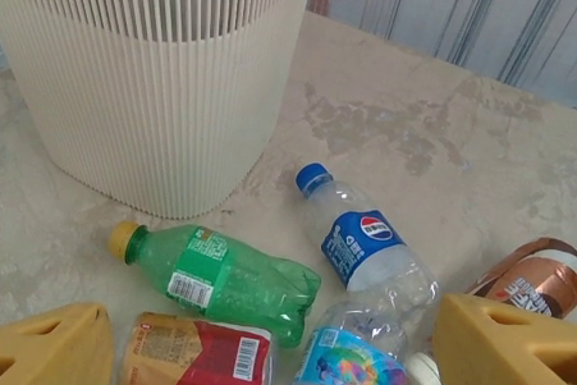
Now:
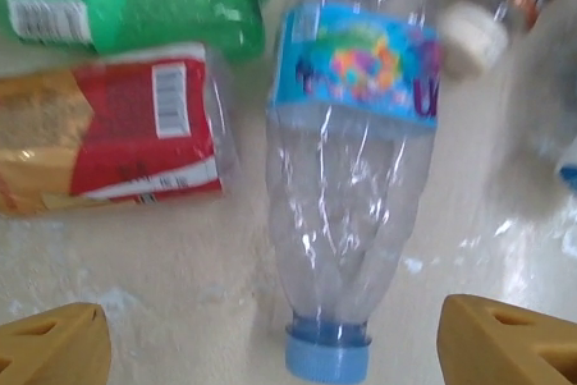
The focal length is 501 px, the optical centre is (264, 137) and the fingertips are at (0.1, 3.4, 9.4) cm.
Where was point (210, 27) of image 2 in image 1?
[274, 322]
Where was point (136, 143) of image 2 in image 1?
[219, 377]
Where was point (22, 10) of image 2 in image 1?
[177, 280]
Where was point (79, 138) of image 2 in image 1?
[189, 363]
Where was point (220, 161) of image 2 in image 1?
out of view
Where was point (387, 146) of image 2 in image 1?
out of view
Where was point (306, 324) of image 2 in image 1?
out of view
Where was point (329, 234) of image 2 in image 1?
out of view
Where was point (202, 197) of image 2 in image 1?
out of view
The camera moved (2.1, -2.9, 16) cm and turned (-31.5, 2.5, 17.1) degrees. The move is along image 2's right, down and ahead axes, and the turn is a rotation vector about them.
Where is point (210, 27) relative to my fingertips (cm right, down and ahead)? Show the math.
Same point in image 1: (274, 322)
Lens distortion: small
Corrected for the turn = (274, 322) rotated by (31.5, -2.5, -17.1) degrees = (263, 34)
Shift in x = 263 - 210 = 53 px
Pixels from centre = 263 - 264 = -1 px
Depth = (focal length · move right - pixels from centre · move ahead) / shift = (501 · 2.1 - (-1) · 16) / 53 = (1052.1 - (-16)) / 53 = 1068.1 / 53 = 20.2 cm
Right of the camera = (x - centre x) · depth / focal length = (210 - 264) · 20.2 / 501 = -2.2 cm
Down from the camera = (y - centre y) · depth / focal length = (27 - 137) · 20.2 / 501 = -4.4 cm
From the fingertips = (right, down, depth) - fingertips = (-2.2, -4.4, 20.2) - (0.1, 3.4, 9.4) = (-2.3, -7.8, 10.8) cm
Between the fingers? no
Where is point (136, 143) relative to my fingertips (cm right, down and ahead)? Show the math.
Same point in image 1: (219, 377)
Lens distortion: small
Corrected for the turn = (219, 377) rotated by (31.5, -2.5, -17.1) degrees = (229, 95)
Shift in x = 229 - 136 = 93 px
Pixels from centre = 229 - 264 = -35 px
Depth = (focal length · move right - pixels from centre · move ahead) / shift = (501 · 2.1 - (-35) · 16) / 93 = (1052.1 - (-560)) / 93 = 1612.1 / 93 = 17.3 cm
Right of the camera = (x - centre x) · depth / focal length = (136 - 264) · 17.3 / 501 = -4.4 cm
Down from the camera = (y - centre y) · depth / focal length = (143 - 137) · 17.3 / 501 = 0.2 cm
From the fingertips = (right, down, depth) - fingertips = (-4.4, 0.2, 17.3) - (0.1, 3.4, 9.4) = (-4.5, -3.2, 7.9) cm
Between the fingers? no
